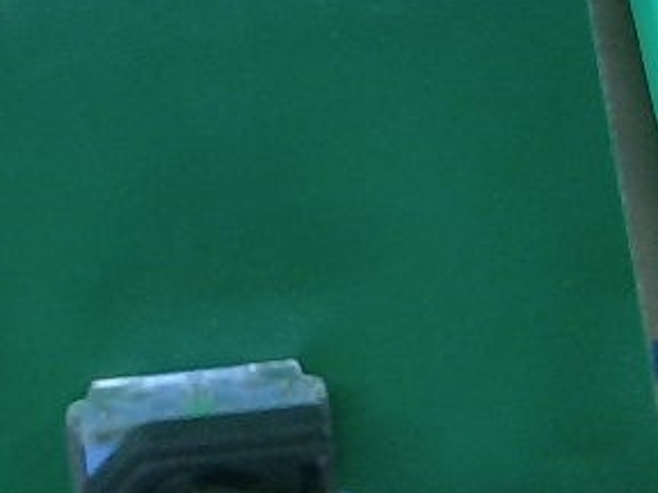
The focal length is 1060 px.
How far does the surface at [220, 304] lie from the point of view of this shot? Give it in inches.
Looks like 6.2 inches.
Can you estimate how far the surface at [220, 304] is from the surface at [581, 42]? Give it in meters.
~0.065 meters
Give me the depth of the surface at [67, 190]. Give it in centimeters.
About 15.1 centimeters.
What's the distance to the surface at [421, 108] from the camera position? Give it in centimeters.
Approximately 15.7 centimeters.
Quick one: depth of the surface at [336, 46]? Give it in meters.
0.154 meters or so.
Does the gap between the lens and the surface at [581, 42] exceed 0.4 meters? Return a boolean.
false
